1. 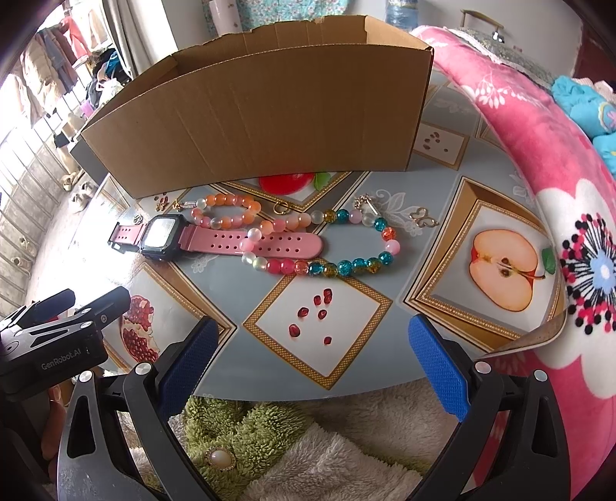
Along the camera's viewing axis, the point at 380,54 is 8 centimeters out.
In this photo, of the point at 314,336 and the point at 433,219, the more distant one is the point at 433,219.
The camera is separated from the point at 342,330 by 13 centimeters.
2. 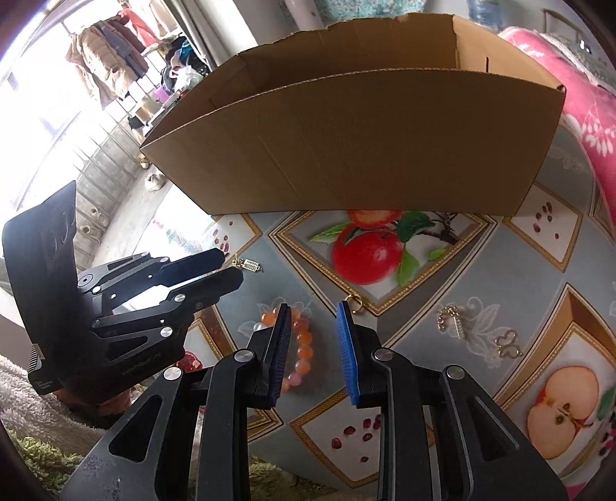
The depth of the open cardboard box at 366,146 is 12 centimeters.
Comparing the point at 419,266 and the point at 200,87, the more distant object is the point at 200,87.
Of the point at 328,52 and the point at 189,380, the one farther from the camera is the point at 328,52.
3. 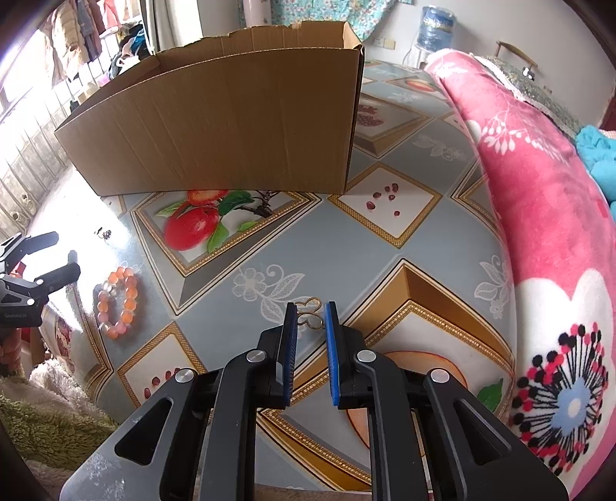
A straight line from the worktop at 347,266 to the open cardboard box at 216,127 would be 12 centimeters long.
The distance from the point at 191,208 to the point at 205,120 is 8 centimeters.
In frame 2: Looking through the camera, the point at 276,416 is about 13 centimeters away.
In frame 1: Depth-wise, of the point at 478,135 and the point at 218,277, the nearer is the point at 218,277.
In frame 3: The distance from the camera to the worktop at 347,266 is 15 centimeters.
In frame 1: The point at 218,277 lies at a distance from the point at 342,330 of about 9 centimeters.
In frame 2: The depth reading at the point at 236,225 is 22 centimeters.
